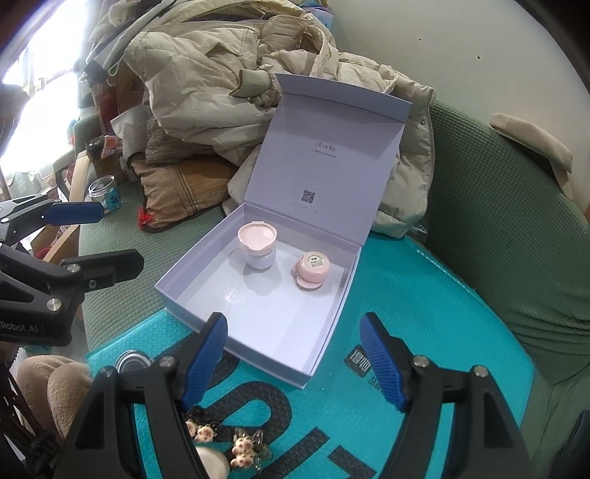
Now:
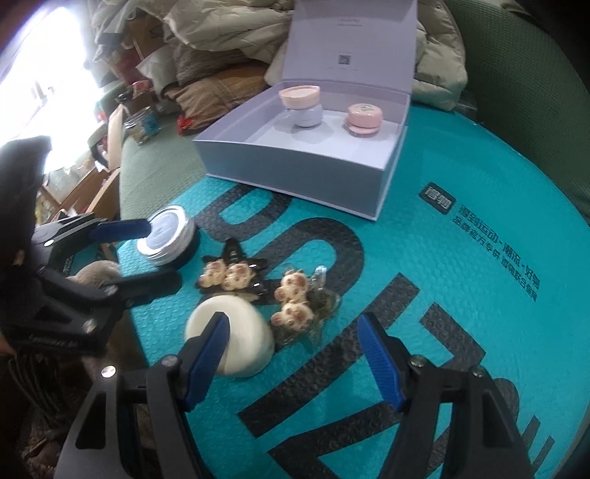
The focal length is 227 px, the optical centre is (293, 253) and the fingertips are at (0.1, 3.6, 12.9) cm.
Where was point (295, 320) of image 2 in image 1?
[245, 465]
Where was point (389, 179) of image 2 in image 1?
[322, 351]
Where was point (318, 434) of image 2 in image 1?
out of view
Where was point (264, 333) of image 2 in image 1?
[226, 470]
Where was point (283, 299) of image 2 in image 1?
[236, 454]
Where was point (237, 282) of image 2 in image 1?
[205, 440]
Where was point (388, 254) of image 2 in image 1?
[309, 412]
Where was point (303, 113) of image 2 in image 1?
[256, 260]
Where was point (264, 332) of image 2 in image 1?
[226, 469]
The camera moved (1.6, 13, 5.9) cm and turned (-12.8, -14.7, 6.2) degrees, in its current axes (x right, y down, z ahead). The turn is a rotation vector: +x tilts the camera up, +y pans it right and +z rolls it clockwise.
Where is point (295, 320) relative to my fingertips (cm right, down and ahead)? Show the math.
Same point in image 1: (245, 465)
Lens distortion: too large to triangulate
Depth ≈ 13.2 cm
Right of the camera = (x − centre x) × depth / focal length = (295 − 293) × 13.2 / 227 = 0.1 cm
Down from the camera = (y − centre y) × depth / focal length = (320 − 253) × 13.2 / 227 = 3.9 cm
From the fingertips = (right, down, depth) − fingertips = (0.1, 3.9, 13.2) − (0.1, 3.6, 12.9) = (0.0, 0.3, 0.3) cm
Would the fingertips close on that exact spot? yes
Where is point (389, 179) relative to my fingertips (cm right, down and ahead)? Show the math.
Same point in image 1: (322, 351)
Lens distortion: too large to triangulate
Depth ≈ 20.4 cm
Right of the camera ≈ 9.6 cm
Down from the camera ≈ -7.4 cm
From the fingertips = (right, down, depth) − fingertips = (9.6, -7.4, 20.4) − (0.1, 3.6, 12.9) = (9.5, -11.0, 7.5) cm
Would the fingertips close on that exact spot? no
